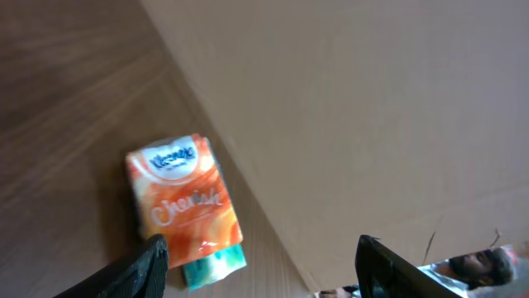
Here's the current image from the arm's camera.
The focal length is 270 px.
**What advance is still needed to bring the fingertips level with the packet at 186,212, in centimeters?**
5.7 centimeters

**Left or right: where is the packet at 186,212 relative to the jaws?**
left

